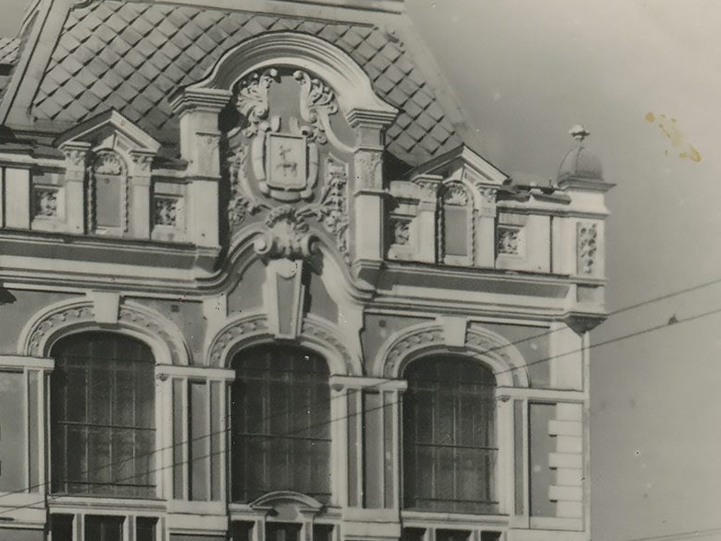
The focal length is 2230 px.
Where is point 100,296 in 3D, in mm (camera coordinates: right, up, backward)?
(-5781, -567, -49431)

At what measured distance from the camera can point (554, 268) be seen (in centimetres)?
5383

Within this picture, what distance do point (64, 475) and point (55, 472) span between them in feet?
0.70

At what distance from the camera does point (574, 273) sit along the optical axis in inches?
2123

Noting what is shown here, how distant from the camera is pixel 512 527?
173 ft

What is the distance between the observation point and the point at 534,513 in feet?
174

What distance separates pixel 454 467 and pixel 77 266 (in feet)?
33.5

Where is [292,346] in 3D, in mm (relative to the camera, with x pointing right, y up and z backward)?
(-1559, -1751, -51278)

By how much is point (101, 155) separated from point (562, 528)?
1408cm

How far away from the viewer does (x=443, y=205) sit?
53.3 metres

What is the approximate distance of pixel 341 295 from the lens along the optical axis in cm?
5152

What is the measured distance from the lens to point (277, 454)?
167ft

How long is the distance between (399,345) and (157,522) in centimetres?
709

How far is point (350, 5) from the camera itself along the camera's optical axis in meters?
54.9

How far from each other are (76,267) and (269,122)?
583 centimetres

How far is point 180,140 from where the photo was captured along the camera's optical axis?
5142 cm

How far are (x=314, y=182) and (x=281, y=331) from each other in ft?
11.8

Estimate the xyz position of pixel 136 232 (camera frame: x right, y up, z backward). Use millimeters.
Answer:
(-5030, 852, -49969)
